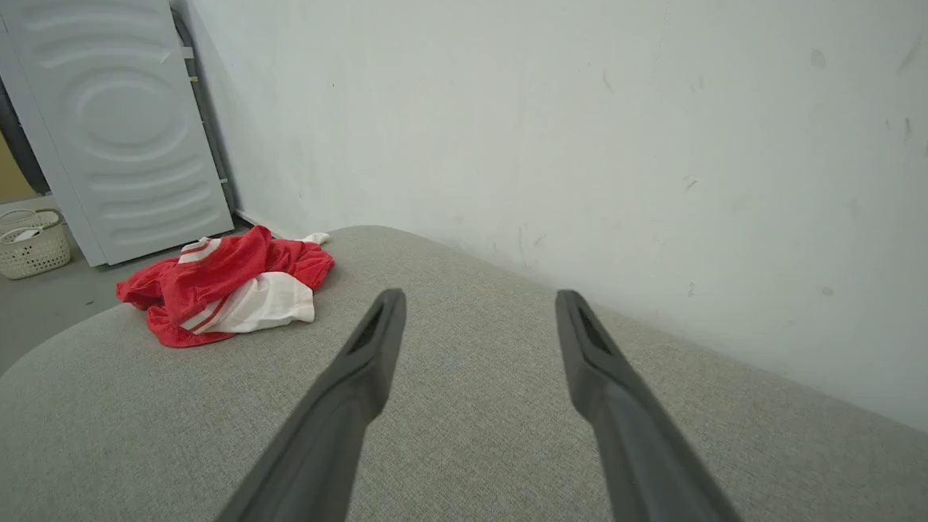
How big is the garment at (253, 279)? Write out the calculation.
Physical span ≈ 21.7 cm
Opposite edges: (134, 305), (333, 263)
Span in the image = √((333 − 134)² + (305 − 263)²) = 203 px
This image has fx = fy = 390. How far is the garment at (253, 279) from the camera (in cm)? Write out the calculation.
Depth = focal length × physical span ÷ span in the image = 390 × 21.7 ÷ 203 = 41.7 cm
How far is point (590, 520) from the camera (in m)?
0.216
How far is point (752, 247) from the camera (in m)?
0.415
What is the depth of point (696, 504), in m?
0.056
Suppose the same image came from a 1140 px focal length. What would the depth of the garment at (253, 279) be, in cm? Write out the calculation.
Depth = focal length × physical span ÷ span in the image = 1140 × 21.7 ÷ 203 = 121.9 cm
